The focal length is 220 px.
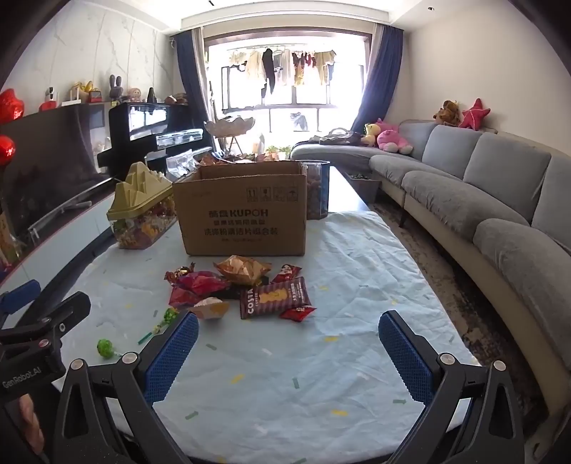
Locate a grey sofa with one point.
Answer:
(481, 199)

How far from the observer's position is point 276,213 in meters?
0.360

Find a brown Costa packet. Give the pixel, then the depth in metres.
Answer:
(274, 296), 0.285 metres

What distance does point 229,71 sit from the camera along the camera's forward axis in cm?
323.2

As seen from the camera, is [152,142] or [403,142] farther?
[403,142]

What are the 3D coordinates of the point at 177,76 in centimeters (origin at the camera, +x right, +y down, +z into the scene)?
(-158.4, -241.0, 213.7)

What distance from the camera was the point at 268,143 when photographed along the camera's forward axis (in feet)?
12.691

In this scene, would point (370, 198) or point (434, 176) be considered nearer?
point (434, 176)

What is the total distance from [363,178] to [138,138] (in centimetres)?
203.5

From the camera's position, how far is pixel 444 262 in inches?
40.28

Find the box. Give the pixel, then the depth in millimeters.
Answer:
(242, 211), 358 millimeters

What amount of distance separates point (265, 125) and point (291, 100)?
73.1cm

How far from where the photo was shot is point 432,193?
0.922m

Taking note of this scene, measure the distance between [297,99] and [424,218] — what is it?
371.5 cm

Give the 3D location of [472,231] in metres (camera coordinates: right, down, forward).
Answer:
(0.750, -0.057, 0.666)

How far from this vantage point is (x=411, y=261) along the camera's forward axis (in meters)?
0.383

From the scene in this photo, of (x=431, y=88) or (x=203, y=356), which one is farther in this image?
(x=431, y=88)

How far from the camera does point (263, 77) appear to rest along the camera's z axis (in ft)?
8.719

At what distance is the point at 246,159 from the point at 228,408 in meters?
0.789

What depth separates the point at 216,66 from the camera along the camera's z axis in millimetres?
3027
